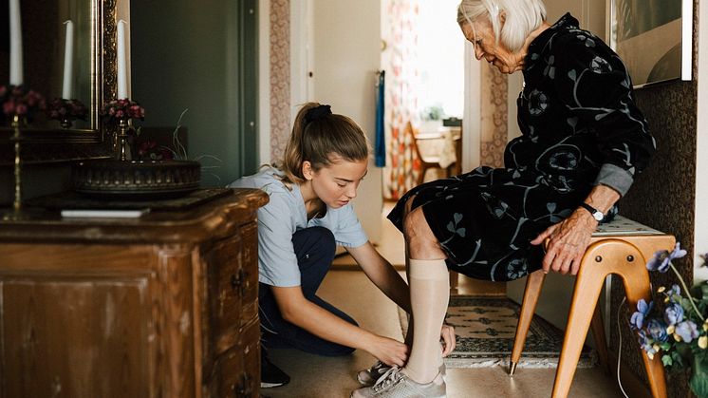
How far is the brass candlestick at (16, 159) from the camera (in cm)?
119.5
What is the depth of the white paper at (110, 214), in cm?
110.4
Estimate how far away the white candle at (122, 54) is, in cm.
168.9
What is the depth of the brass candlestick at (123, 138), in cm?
170.1
